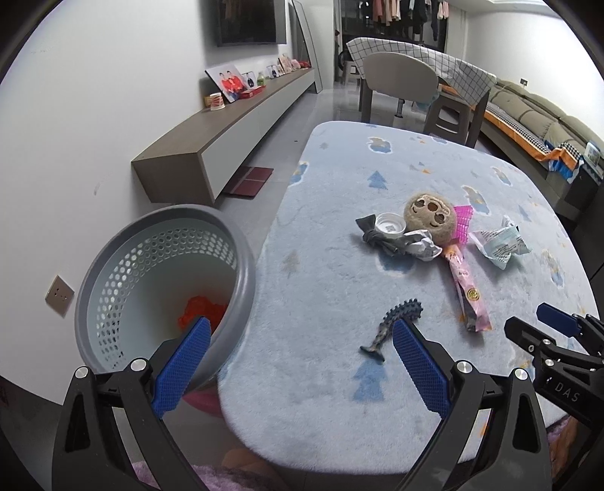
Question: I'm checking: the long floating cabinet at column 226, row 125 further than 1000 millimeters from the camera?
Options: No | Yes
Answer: No

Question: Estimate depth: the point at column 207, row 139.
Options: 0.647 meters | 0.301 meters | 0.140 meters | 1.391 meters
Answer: 0.647 meters

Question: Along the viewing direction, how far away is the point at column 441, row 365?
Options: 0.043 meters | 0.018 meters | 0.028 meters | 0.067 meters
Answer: 0.067 meters

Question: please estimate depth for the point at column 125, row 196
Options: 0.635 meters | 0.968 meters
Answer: 0.635 meters

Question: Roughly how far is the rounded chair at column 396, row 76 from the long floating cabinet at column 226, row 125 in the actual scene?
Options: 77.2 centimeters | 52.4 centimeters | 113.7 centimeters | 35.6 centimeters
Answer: 77.2 centimeters

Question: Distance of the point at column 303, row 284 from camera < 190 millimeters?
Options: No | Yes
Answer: No

